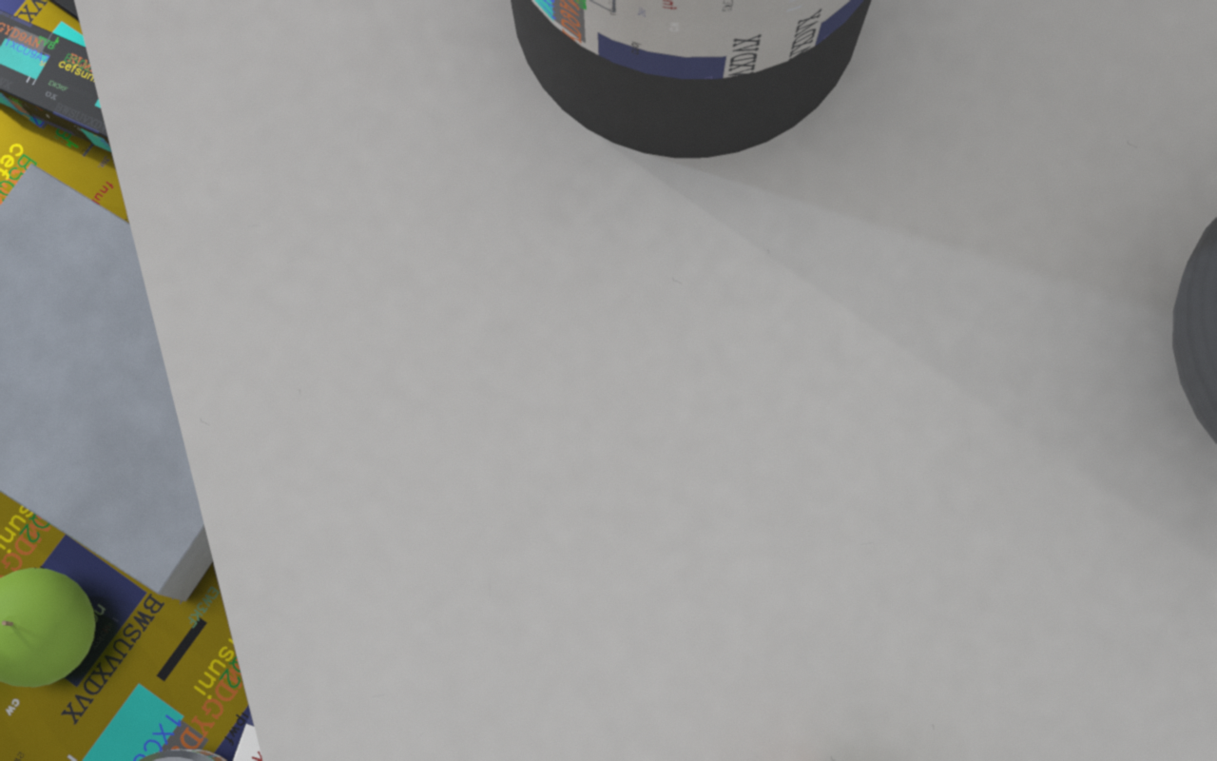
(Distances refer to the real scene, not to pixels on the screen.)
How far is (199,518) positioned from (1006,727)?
2.173 ft

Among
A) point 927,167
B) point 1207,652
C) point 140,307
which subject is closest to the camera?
point 1207,652

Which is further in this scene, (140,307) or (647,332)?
(140,307)

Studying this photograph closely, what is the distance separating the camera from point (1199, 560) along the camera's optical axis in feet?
0.96

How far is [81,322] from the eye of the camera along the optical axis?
2.936ft

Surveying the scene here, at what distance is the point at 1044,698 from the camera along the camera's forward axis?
0.942ft

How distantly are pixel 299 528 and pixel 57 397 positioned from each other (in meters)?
0.65

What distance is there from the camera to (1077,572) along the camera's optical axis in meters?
0.29

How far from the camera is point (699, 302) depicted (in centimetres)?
30.5

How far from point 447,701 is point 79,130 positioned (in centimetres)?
77.3

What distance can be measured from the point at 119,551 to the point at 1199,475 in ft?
2.30

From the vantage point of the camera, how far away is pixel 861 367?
302 mm

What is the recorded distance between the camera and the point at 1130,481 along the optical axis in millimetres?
296

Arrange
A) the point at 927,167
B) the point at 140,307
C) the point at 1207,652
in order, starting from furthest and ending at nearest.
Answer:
the point at 140,307 → the point at 927,167 → the point at 1207,652

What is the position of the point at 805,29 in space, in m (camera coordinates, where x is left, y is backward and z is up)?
(-0.035, -0.264, 0.062)

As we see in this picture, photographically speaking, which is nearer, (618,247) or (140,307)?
(618,247)

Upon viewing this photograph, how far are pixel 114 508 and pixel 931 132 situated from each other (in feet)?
2.21

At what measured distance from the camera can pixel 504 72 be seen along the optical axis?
0.32m

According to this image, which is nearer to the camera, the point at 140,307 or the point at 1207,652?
the point at 1207,652

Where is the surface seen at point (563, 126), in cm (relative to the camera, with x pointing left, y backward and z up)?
(1.0, -31.4, 5.3)

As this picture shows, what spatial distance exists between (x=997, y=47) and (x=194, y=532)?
658mm

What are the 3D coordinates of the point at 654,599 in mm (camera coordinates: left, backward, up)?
(-9, -292, -43)

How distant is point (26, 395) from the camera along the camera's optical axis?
0.89 m
